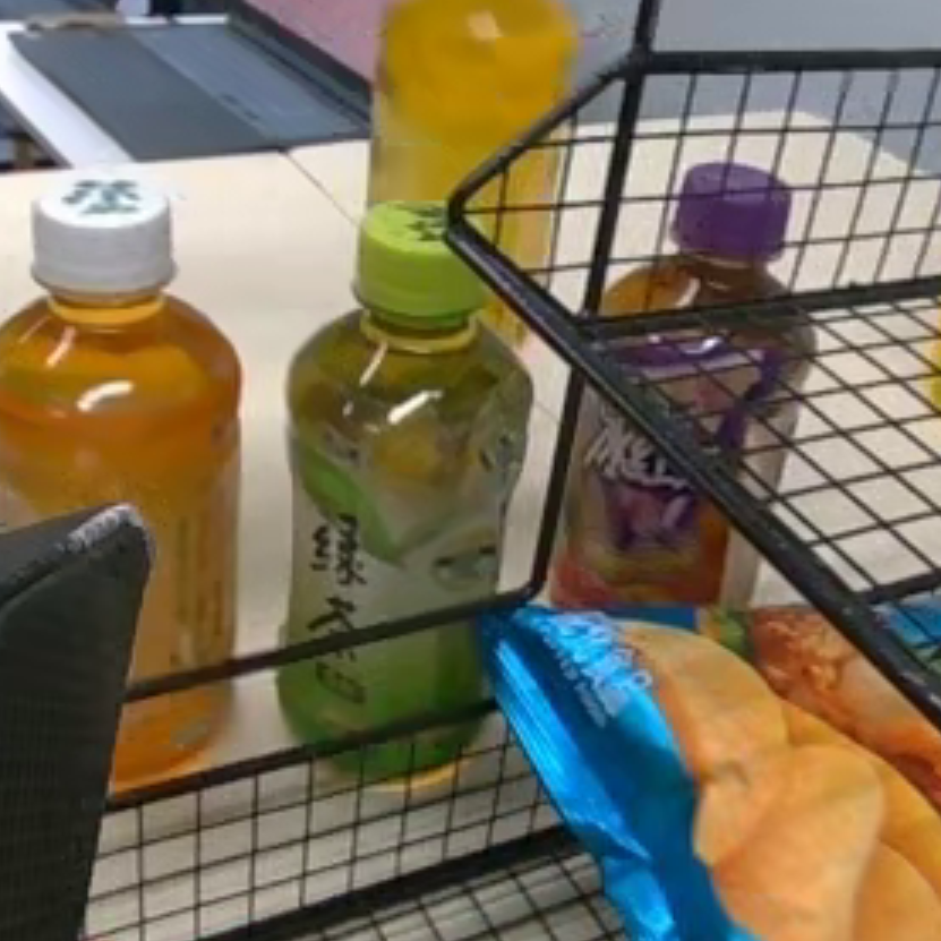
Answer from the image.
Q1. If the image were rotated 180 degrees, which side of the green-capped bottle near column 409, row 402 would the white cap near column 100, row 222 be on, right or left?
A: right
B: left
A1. A

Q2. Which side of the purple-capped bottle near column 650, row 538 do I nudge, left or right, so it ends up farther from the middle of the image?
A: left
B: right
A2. A

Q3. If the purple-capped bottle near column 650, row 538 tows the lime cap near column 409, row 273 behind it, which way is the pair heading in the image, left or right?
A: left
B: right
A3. B

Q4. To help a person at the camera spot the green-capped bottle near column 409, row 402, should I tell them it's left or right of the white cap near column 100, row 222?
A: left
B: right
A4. B

